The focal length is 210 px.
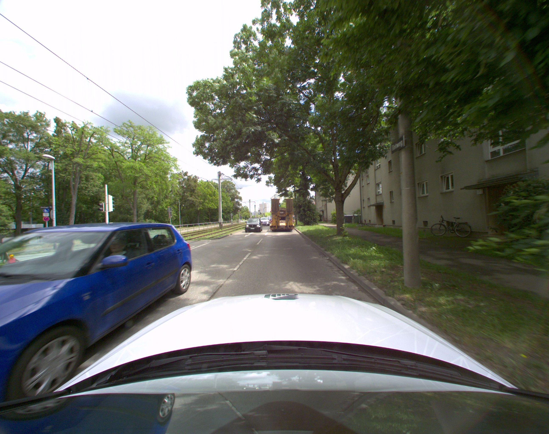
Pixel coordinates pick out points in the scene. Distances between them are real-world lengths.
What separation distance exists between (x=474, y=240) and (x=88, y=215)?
5976cm

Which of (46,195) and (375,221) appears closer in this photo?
(375,221)

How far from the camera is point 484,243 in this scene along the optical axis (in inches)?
83.7

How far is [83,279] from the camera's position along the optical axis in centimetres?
220

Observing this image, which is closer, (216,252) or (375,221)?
(216,252)

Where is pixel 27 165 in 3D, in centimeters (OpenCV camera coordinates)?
(-2929, -581, 2402)

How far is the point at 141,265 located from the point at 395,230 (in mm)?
14895

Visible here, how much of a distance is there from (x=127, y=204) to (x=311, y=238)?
102 feet

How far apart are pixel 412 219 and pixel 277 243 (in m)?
8.67

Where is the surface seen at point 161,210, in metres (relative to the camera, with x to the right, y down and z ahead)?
(-21.83, -0.97, 38.50)

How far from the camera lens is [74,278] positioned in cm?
217

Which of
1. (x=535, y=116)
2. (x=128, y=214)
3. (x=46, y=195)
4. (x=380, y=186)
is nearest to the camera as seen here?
(x=535, y=116)

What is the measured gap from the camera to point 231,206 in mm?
78987

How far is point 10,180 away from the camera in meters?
22.6

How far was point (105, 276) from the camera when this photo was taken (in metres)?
2.42

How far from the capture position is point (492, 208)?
7.21 ft

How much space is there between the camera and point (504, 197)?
197 cm

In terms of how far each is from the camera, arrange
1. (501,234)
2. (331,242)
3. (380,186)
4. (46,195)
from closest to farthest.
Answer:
1. (501,234)
2. (331,242)
3. (380,186)
4. (46,195)

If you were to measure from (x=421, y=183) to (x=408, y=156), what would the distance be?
13170mm

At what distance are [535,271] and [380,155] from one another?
14.0ft

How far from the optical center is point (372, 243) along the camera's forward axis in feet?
30.0

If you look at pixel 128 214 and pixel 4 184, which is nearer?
pixel 4 184

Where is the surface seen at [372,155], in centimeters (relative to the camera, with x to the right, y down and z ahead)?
(254, -161, 553)
